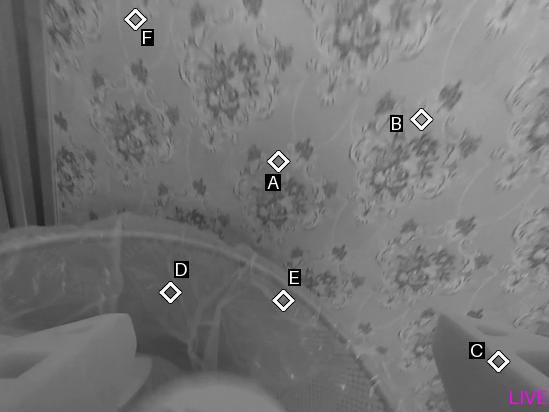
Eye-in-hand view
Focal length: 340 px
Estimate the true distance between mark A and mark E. Best guess: 9.0 centimetres.
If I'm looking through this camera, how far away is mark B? Its depth is about 18.7 centimetres.
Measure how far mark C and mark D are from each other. Looks like 19.0 centimetres.
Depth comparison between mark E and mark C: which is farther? That would be mark E.
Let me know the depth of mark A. Mark A sits about 22.4 centimetres away.
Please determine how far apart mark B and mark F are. Estimated: 17.5 centimetres.
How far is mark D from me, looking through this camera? I'd estimate 21.6 centimetres.
